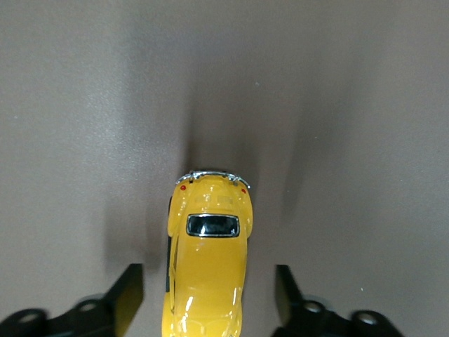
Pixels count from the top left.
Query: camera view, up or down, to get the fingers pointed at the yellow beetle car at [208, 260]
Reply in plain English.
Result: In the camera picture, the jaws need to travel toward the yellow beetle car at [208, 260] by going up.
